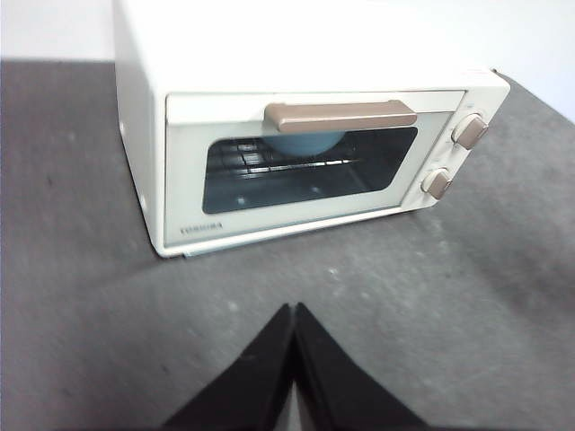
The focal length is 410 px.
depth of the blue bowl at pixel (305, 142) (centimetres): 40.3
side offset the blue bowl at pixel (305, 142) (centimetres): right: 0.9
